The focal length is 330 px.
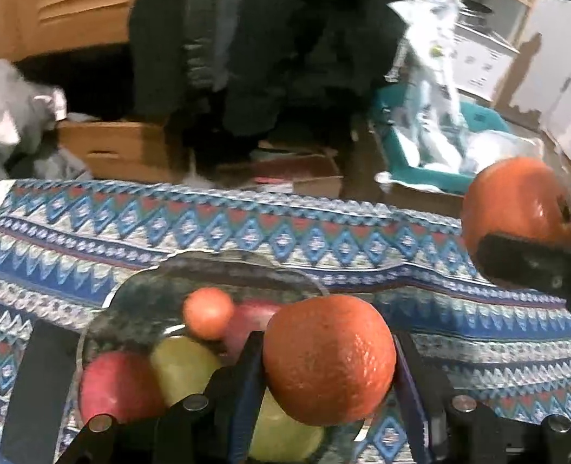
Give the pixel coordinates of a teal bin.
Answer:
(438, 149)

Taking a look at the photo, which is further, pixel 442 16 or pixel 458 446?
pixel 442 16

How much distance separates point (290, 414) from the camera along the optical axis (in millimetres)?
95

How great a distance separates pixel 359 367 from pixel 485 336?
1.047 ft

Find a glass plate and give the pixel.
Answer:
(140, 300)

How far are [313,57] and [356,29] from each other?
0.098 metres

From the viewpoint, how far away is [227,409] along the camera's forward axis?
0.075 meters

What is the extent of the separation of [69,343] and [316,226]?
0.302 metres

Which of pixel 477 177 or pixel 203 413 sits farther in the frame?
pixel 477 177

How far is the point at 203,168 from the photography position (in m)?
0.873

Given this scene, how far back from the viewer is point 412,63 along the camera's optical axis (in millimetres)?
490

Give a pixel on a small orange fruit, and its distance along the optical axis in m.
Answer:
(208,312), 0.277 m

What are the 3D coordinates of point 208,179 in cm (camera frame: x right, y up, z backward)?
(-21.1, 14.3, -88.0)

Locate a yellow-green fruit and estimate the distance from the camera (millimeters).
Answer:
[181, 365], 226 millimeters

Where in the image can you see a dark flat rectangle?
(39,390)

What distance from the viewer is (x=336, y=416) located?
87mm

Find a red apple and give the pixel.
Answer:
(116,390)

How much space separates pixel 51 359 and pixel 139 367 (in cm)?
13.7

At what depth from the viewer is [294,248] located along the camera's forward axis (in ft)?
1.194

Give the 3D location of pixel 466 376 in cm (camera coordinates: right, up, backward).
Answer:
(18.1, -14.5, -27.7)

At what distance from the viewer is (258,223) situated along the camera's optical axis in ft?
1.220

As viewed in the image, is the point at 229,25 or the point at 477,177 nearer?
the point at 477,177

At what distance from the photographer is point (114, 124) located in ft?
2.286
